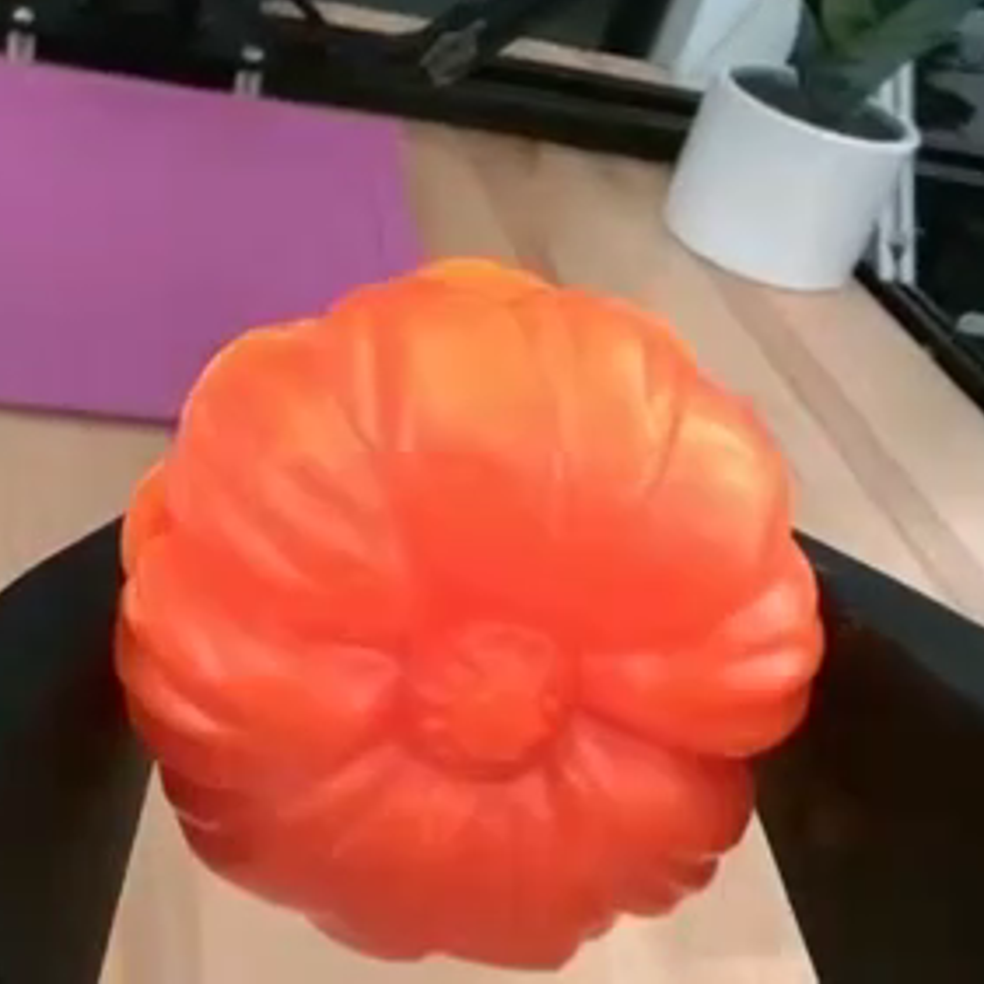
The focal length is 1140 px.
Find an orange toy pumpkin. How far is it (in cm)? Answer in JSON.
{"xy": [467, 653], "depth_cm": 7.6}
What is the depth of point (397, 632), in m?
0.08
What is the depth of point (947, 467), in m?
0.41
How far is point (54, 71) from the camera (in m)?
0.51
